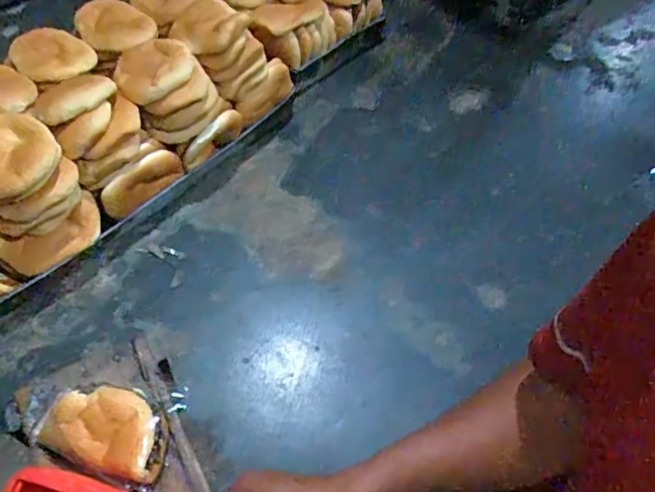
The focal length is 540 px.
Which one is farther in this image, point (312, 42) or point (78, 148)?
point (312, 42)

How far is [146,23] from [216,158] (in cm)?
30.4

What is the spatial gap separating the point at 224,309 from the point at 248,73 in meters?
0.48

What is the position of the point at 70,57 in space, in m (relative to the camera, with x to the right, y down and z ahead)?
(-0.508, -0.371, 1.031)

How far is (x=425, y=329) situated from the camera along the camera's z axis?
0.97 meters

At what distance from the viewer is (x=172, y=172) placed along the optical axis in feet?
3.34

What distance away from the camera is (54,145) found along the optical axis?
0.85 meters

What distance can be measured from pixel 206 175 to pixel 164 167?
0.09 meters

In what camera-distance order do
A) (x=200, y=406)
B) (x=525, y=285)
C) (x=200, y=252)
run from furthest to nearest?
(x=200, y=252)
(x=525, y=285)
(x=200, y=406)

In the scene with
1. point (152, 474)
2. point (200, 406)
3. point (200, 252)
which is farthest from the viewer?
point (200, 252)

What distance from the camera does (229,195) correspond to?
1.10m

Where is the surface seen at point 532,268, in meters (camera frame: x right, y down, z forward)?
(0.344, 0.039, 0.932)

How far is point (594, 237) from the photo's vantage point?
85.6 cm

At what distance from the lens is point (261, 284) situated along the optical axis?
1043 millimetres

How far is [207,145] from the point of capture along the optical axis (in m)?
1.05

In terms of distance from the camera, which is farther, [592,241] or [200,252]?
[200,252]

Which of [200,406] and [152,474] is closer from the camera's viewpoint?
[152,474]

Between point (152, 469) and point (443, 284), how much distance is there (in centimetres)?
59.3

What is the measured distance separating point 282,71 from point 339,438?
2.456ft

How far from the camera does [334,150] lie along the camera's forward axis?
124.4 centimetres

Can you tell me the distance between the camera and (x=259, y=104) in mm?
1186

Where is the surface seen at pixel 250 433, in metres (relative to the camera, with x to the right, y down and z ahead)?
(-0.126, 0.304, 0.864)

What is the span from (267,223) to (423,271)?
338mm
